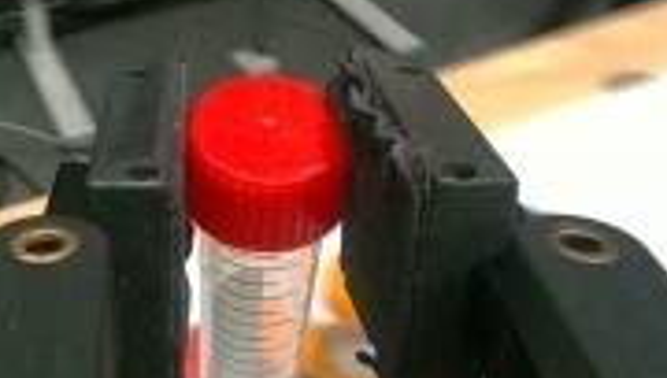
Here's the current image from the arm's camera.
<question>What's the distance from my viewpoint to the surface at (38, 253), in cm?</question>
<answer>The distance between the lens and the surface at (38, 253) is 6.7 cm.</answer>
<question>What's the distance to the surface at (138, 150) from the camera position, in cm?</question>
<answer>Along the camera's viewing axis, the surface at (138, 150) is 7.7 cm out.</answer>
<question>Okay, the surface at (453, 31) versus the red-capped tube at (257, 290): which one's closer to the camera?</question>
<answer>From the camera's viewpoint, the closer of the surface at (453, 31) and the red-capped tube at (257, 290) is the red-capped tube at (257, 290).</answer>
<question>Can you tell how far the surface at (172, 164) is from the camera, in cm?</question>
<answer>Along the camera's viewing axis, the surface at (172, 164) is 7.8 cm out.</answer>
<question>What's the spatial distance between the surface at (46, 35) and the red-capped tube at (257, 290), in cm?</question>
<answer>The surface at (46, 35) and the red-capped tube at (257, 290) are 168.1 cm apart.</answer>
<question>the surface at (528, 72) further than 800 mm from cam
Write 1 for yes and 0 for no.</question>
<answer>0</answer>
